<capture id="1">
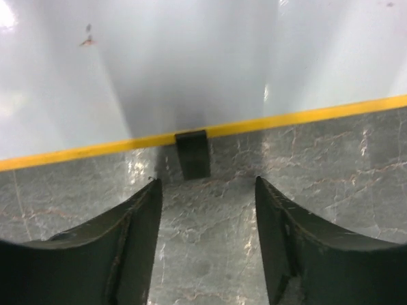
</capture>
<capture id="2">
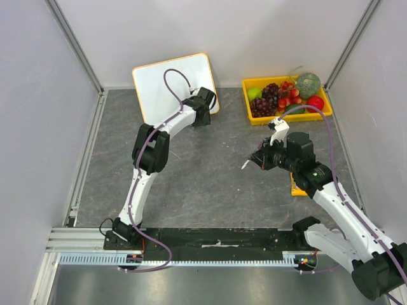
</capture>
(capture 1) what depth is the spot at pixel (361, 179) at The depth is 15.1 centimetres.
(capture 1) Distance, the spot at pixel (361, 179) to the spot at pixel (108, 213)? Looks like 13.6 centimetres.
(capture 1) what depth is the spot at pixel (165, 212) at About 15.8 centimetres from the camera.
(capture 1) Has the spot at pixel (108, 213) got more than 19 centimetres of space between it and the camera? nope
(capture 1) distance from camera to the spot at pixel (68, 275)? I'd estimate 5.1 centimetres.
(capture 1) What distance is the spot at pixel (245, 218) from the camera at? 15.8 centimetres or so.
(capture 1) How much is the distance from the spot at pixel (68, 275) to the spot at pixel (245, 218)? Straight line: 12.0 centimetres.
